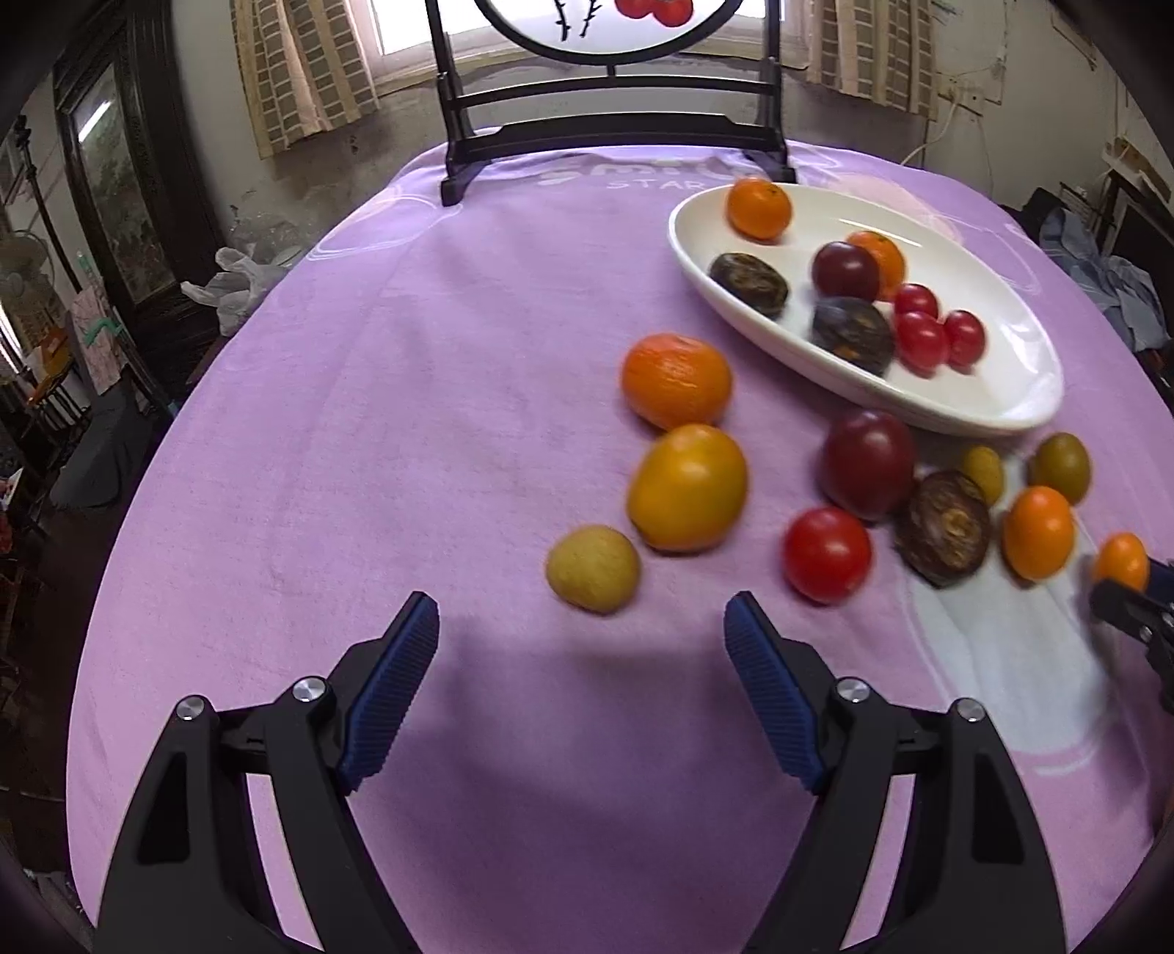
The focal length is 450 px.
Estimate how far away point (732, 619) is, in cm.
10.9
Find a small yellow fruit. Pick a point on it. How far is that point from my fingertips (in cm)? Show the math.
Where the fingertips would meet: at (579, 601), depth ≈ 13.1 cm
Small yellow fruit: at (593, 569), depth ≈ 12.3 cm
Forward = object depth − fingertip depth = 12.3 − 13.1 = -0.8 cm
Right of the fingertips ≈ 0.4 cm
Down from the fingertips ≈ -1.1 cm
Straight-line distance = √(forward² + right² + down²) = √((-0.8)² + 0.4² + (-1.1)²) = 1.4 cm
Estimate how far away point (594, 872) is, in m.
0.09
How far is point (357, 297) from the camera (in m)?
0.26
